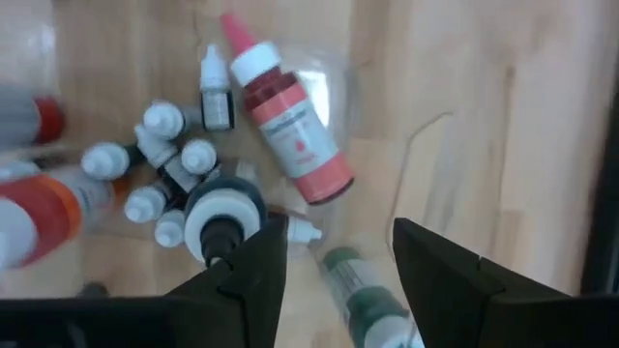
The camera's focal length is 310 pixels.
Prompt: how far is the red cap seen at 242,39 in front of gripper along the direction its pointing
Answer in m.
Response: Approximately 0.092 metres.

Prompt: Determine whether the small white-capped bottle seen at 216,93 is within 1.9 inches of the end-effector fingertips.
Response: No.

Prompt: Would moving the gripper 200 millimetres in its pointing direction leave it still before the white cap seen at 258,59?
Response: No.

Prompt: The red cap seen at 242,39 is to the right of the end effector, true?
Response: No.

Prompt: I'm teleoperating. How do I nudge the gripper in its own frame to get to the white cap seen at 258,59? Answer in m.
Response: The TCP reaches the white cap seen at 258,59 after a tool-frame translation of 0.038 metres to the left, 0.055 metres up and 0.083 metres forward.

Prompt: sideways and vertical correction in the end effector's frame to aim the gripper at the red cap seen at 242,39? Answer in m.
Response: The alignment correction needed for the red cap seen at 242,39 in the gripper frame is 0.048 metres to the left and 0.066 metres up.

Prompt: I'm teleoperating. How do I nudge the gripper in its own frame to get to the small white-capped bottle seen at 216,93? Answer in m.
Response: It's 0.065 metres to the left, 0.037 metres up and 0.088 metres forward in the gripper's frame.

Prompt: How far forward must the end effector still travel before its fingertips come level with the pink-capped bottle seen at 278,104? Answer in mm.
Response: I'd say 77 millimetres.

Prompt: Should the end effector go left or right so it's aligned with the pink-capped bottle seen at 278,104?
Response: The answer is left.

